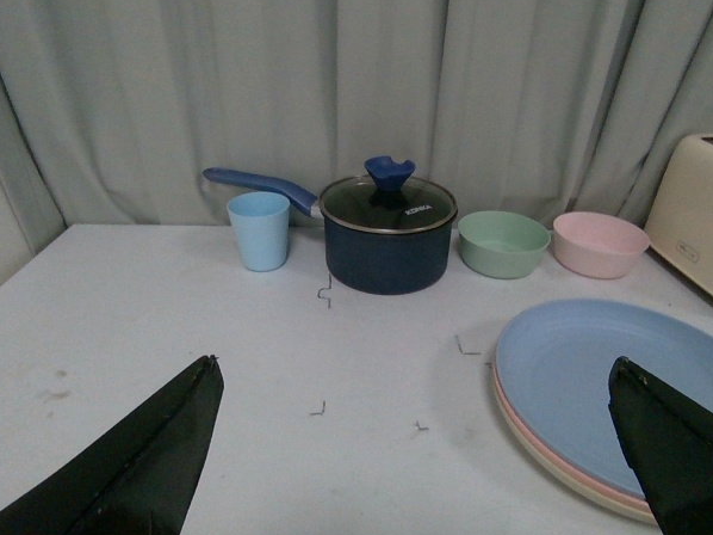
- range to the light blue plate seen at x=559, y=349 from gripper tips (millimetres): 421
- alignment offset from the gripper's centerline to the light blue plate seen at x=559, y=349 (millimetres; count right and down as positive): (189, 244)
